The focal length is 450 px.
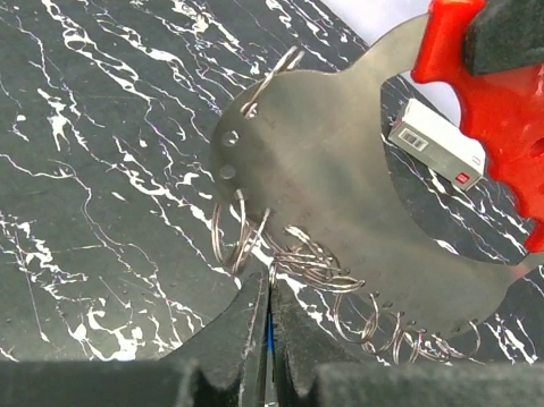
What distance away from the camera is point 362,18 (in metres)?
0.676

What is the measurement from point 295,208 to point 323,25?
560 mm

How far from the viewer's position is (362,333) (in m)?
0.341

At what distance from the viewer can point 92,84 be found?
0.390 metres

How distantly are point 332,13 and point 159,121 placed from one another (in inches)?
15.08

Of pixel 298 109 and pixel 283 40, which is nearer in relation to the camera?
pixel 298 109

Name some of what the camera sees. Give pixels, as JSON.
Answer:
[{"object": "key", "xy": [269, 338]}]

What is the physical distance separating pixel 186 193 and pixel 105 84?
128 mm

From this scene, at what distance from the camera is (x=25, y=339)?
253 millimetres

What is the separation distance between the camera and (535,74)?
0.115 meters

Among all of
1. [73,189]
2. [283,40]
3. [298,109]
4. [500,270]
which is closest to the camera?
[298,109]

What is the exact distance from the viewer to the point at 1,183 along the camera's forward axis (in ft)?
0.996

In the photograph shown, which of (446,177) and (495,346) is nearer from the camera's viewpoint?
(495,346)

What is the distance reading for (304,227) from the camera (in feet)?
0.433

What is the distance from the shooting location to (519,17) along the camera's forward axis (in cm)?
9.8

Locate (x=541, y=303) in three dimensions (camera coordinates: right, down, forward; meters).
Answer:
(0.292, 0.108, 0.471)

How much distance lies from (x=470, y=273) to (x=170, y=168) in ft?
0.871

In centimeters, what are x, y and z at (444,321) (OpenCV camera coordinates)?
(7.1, 4.9, 18.0)
